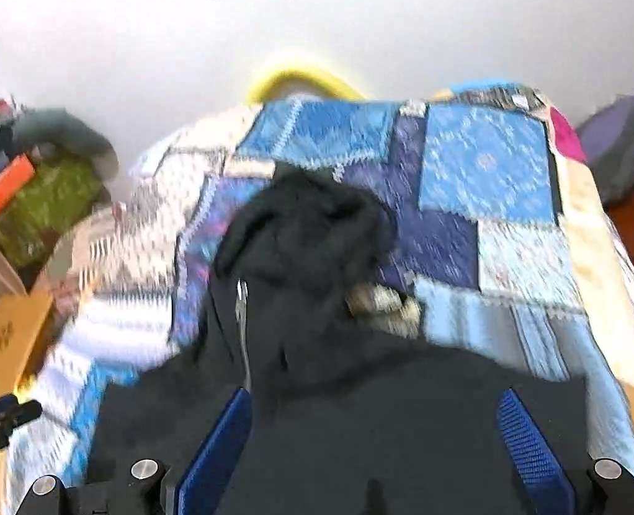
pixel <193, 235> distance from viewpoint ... 52 cm
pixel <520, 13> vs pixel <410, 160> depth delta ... 42 cm
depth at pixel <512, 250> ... 42 cm
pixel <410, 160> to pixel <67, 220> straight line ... 144 cm
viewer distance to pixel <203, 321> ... 38 cm
